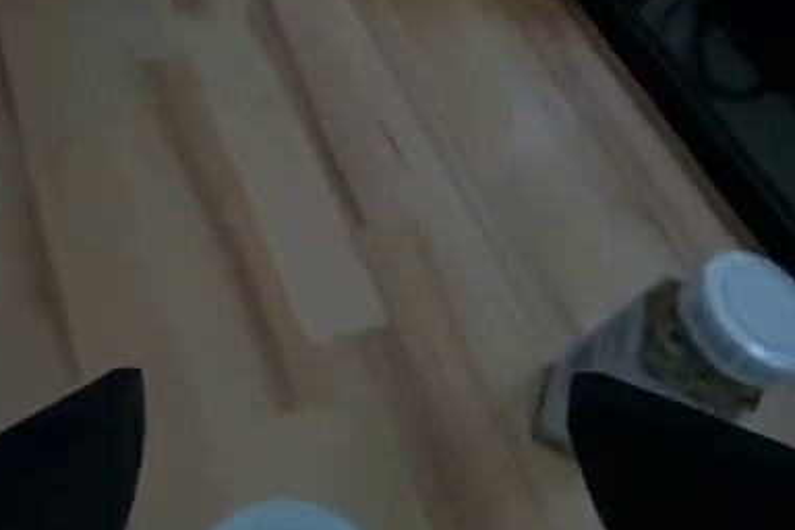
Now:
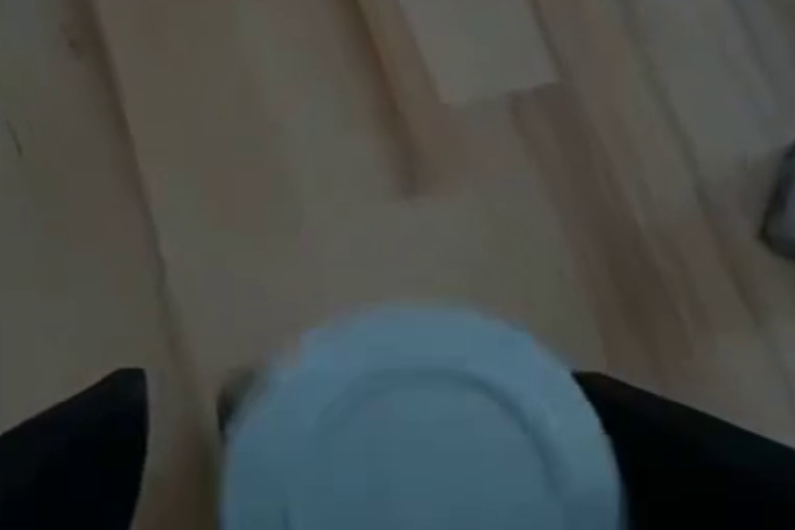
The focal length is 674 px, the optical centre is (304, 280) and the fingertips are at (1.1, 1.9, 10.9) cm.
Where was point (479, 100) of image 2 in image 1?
[334, 339]
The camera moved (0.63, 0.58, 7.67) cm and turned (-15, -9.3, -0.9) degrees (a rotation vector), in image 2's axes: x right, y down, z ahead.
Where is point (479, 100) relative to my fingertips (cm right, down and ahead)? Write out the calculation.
Match in image 1: (334, 339)
Lens distortion: small
With the camera's turn undone = (334, 339) rotated by (15, 9.3, 0.9) degrees = (447, 162)
Disparity in y = 162 − 100 = 62 px
Pixels from centre = 162 − 280 = -118 px
Depth = (focal length × move down − pixels from centre × move ahead) / disparity = (674 × 0.58 − (-118) × 7.67) / 62 = (390.92 − (-905.06)) / 62 = 1295.98 / 62 = 20.9 cm
Right of the camera = (x − centre x) × depth / focal length = (479 − 304) × 20.9 / 674 = 5.4 cm
Down from the camera = (y − centre y) × depth / focal length = (100 − 280) × 20.9 / 674 = -5.6 cm
Offset = (right, down, depth) − fingertips = (5.4, -5.6, 20.9) − (1.1, 1.9, 10.9) = (4.3, -7.5, 10.0) cm
Between the fingers? no
